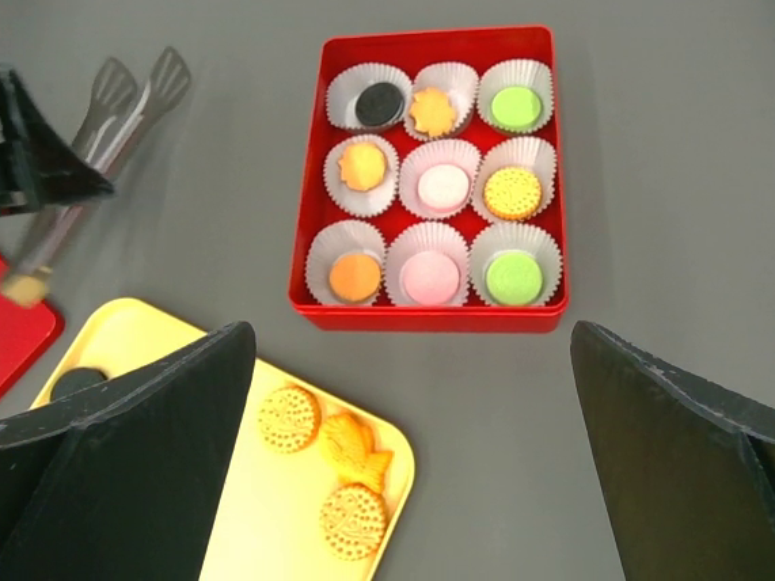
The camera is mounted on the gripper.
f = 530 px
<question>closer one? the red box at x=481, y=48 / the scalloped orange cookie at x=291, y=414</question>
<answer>the scalloped orange cookie</answer>
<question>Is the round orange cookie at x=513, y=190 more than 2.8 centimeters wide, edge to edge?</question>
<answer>yes</answer>
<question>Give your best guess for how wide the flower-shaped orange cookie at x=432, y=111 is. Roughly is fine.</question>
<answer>4 centimeters</answer>
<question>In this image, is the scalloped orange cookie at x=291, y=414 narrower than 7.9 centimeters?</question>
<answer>yes</answer>
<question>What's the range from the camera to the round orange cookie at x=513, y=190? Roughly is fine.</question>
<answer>44 centimeters</answer>
